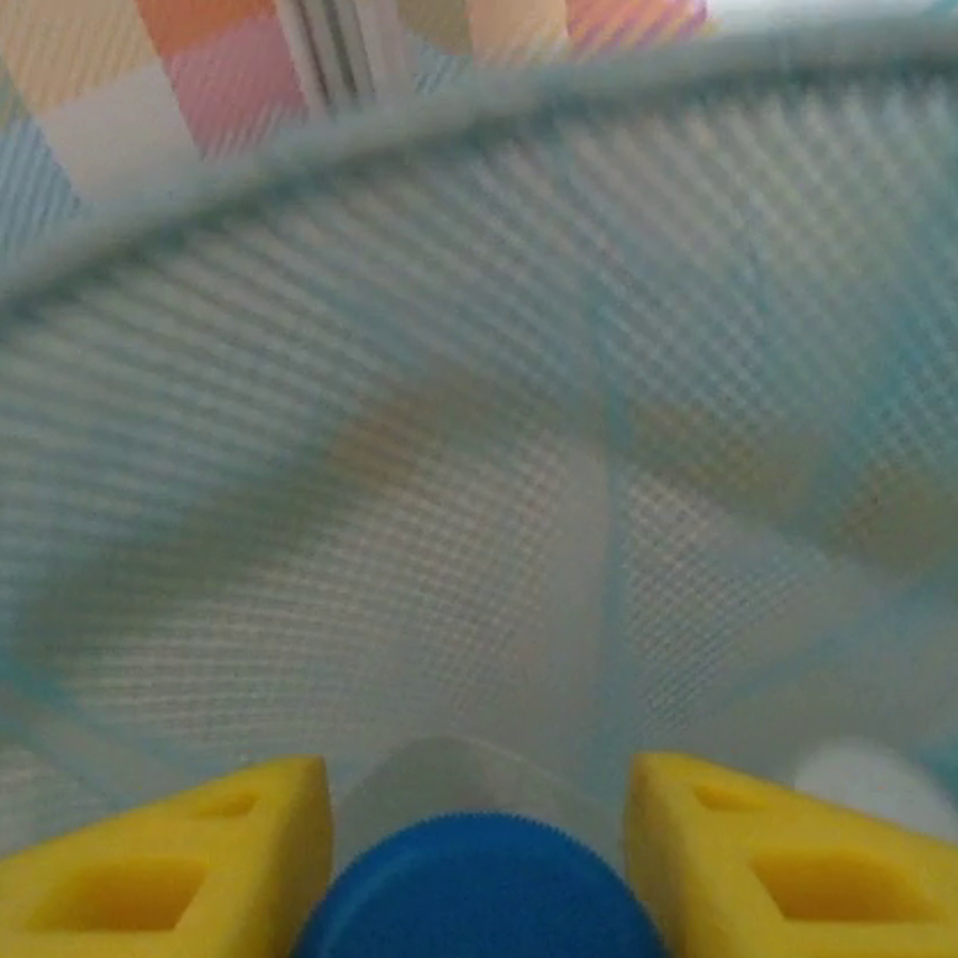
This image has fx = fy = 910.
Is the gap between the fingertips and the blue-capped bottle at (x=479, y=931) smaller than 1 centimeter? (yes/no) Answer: No.
